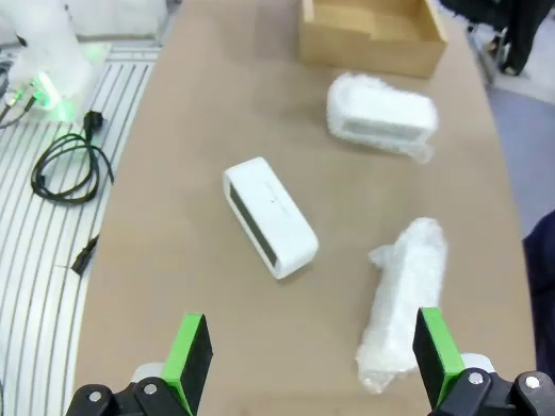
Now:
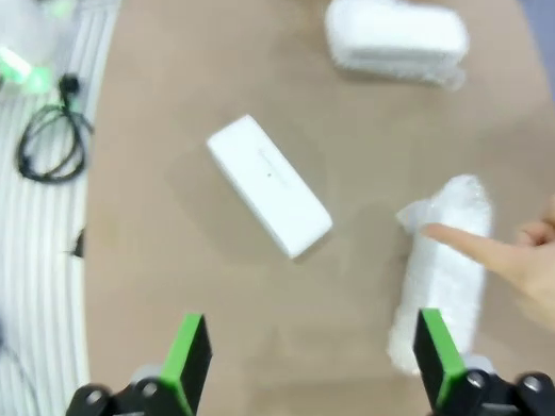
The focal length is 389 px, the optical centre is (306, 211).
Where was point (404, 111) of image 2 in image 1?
[382, 175]
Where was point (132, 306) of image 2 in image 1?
[131, 306]
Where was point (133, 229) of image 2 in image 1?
[144, 240]
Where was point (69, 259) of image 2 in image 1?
[67, 273]
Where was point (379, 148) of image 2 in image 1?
[360, 202]
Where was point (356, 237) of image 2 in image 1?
[335, 270]
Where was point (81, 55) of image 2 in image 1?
[105, 99]
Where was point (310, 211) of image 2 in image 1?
[302, 233]
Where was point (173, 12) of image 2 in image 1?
[201, 73]
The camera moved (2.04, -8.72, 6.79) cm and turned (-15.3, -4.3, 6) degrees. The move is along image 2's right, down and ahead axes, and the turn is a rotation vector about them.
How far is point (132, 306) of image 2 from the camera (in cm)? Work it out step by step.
In image 1: (131, 306)
Lens distortion: too large to triangulate
Depth by eye ≈ 38.2 cm
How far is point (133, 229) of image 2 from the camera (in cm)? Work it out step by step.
In image 1: (144, 240)
Lens distortion: too large to triangulate
Depth by eye ≈ 39.8 cm
